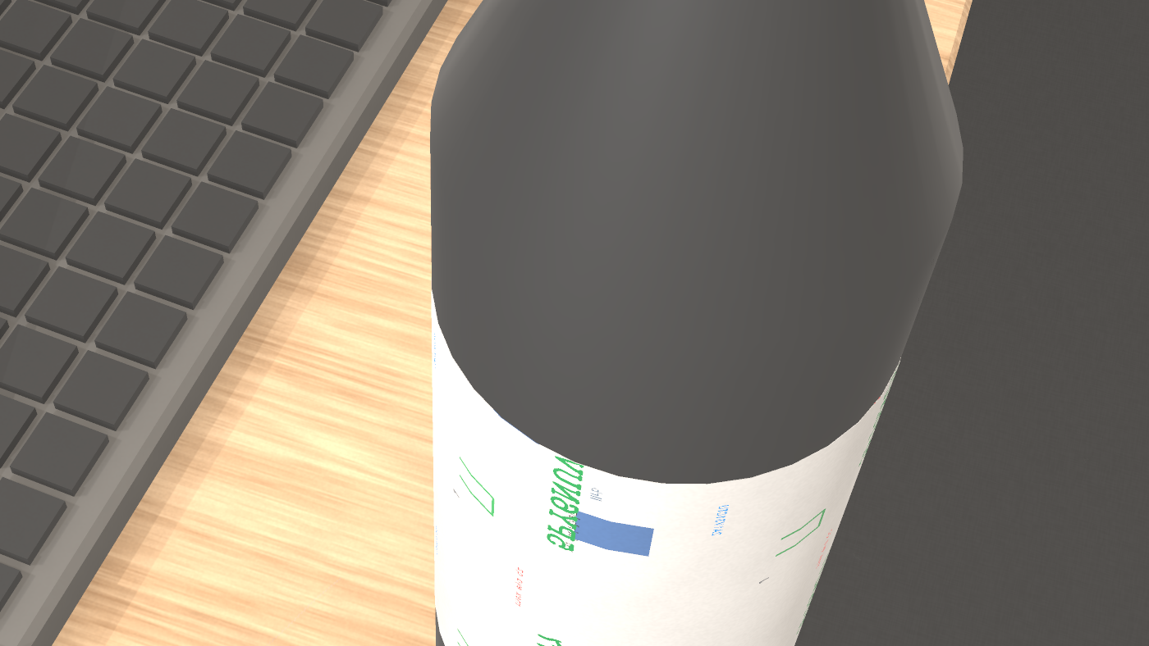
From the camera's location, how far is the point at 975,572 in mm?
1191

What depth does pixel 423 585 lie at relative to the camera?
416mm

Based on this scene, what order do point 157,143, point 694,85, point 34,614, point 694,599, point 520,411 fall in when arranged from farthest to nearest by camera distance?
point 157,143 → point 34,614 → point 694,599 → point 520,411 → point 694,85

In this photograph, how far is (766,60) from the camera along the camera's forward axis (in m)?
0.212

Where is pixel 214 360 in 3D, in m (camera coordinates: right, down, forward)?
(-0.088, 0.009, 0.438)

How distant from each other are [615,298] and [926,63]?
0.167ft

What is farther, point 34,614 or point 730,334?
point 34,614

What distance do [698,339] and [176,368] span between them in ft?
0.745

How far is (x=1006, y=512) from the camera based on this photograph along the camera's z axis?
48.01 inches

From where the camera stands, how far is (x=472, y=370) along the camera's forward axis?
10.49 inches

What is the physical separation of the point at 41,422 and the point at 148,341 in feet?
0.105

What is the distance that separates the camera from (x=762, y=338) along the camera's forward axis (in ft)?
0.765

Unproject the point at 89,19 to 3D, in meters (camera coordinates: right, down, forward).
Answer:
(-0.134, -0.084, 0.494)

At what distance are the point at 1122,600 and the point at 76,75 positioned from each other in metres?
0.900

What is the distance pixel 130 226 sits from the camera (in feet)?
1.476

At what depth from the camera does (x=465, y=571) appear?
0.321 metres

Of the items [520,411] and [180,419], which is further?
[180,419]

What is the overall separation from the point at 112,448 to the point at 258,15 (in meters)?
0.141

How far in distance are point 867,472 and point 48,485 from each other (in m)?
0.885

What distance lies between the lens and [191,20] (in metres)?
0.492

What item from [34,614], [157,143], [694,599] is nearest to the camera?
[694,599]

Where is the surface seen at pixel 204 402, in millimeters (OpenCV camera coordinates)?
(-91, 20, 441)

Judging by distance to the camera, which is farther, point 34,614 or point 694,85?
point 34,614
